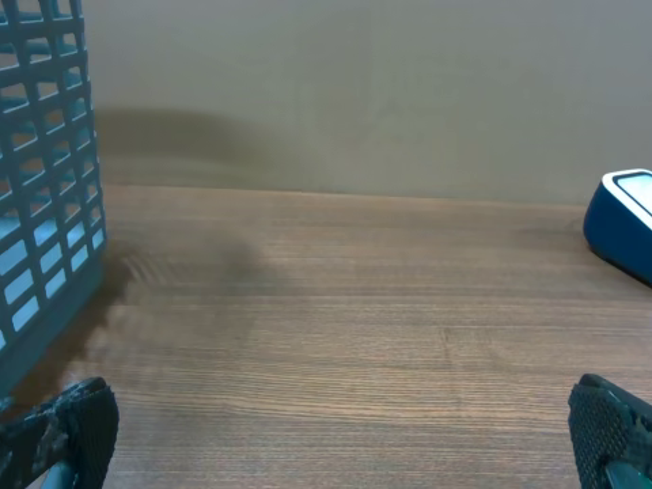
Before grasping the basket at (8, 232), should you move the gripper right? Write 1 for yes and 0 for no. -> 0
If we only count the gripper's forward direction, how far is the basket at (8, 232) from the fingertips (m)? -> approx. 0.172 m
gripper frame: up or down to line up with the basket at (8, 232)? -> down
